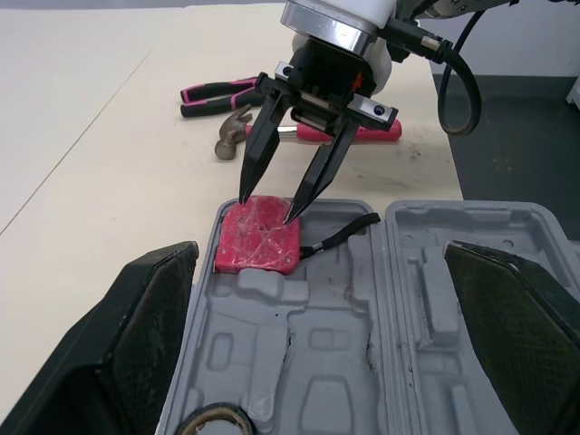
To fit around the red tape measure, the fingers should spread 0.058 m.
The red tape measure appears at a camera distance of 0.254 m.
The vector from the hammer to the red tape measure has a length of 0.138 m.
